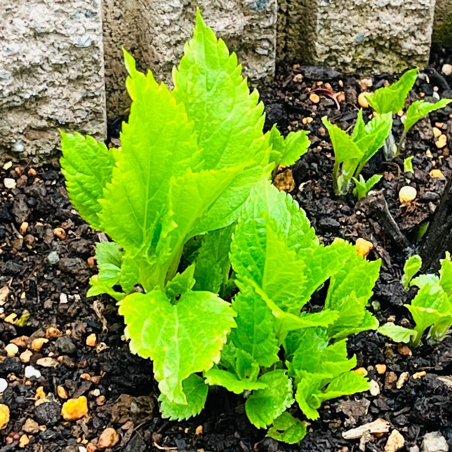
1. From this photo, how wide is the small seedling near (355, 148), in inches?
2.4 inches.
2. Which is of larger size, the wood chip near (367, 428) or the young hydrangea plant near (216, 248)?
The young hydrangea plant.
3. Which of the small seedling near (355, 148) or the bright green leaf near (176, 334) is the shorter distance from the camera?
The bright green leaf.
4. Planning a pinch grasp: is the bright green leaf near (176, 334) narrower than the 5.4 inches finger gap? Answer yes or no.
Yes.
